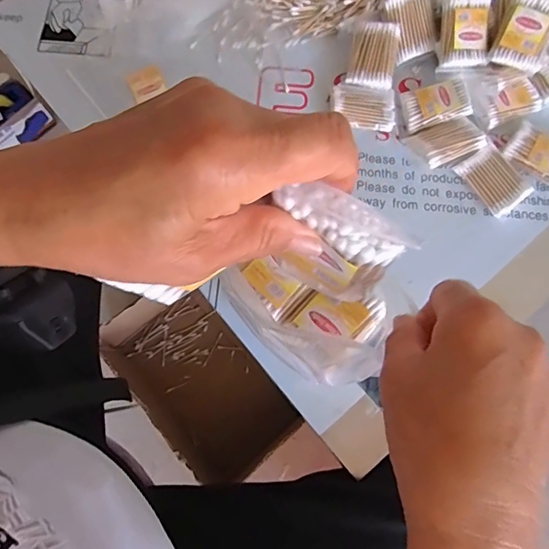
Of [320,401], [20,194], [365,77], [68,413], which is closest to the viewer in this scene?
[20,194]

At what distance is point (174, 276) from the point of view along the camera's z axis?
0.17 metres

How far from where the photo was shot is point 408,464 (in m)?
0.18

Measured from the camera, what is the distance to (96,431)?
0.42 meters

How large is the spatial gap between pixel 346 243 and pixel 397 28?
45.4 cm

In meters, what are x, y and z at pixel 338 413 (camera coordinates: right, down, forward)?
(0.065, 0.142, 0.464)

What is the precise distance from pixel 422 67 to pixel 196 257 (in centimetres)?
51.6

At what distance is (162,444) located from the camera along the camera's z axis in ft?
2.39

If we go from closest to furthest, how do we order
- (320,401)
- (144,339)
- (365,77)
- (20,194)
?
(20,194), (320,401), (365,77), (144,339)

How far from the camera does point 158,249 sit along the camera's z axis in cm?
15.5

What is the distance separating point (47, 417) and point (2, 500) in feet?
0.62

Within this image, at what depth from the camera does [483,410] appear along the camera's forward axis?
175 mm

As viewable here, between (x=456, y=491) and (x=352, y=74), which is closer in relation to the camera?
(x=456, y=491)

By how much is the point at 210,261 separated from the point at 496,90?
48.4 cm

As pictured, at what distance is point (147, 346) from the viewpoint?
90.7 centimetres

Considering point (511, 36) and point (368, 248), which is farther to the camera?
point (511, 36)

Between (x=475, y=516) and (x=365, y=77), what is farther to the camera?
(x=365, y=77)

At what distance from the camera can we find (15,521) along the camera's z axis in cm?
20.2

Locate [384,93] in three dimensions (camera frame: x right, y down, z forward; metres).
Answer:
(0.129, -0.213, 0.522)

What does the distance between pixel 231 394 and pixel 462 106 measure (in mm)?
651

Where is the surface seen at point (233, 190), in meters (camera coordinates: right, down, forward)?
(-0.013, -0.027, 0.142)

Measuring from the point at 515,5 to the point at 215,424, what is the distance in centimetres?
80.4

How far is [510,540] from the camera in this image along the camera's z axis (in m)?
0.17
